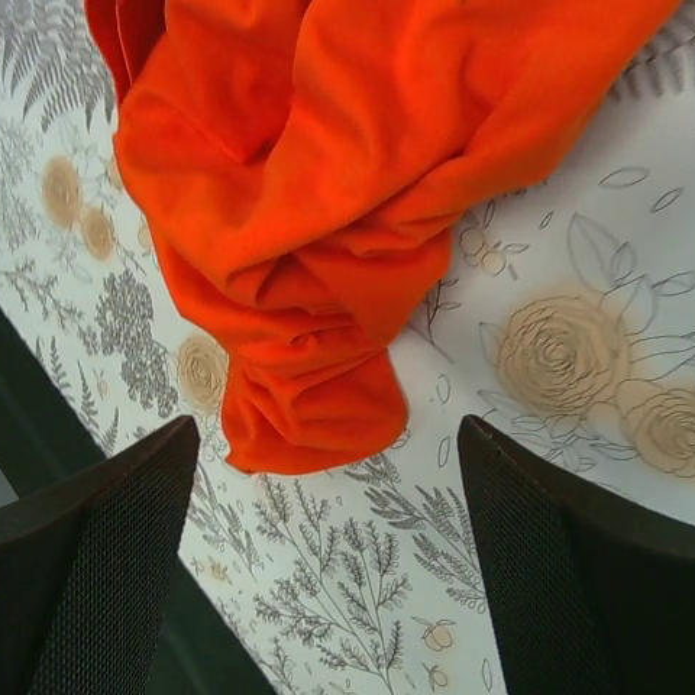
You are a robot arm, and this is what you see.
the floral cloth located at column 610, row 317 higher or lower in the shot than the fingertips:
Higher
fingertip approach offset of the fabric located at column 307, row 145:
3 inches
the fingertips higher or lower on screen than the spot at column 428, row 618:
Higher
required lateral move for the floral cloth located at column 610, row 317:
Right
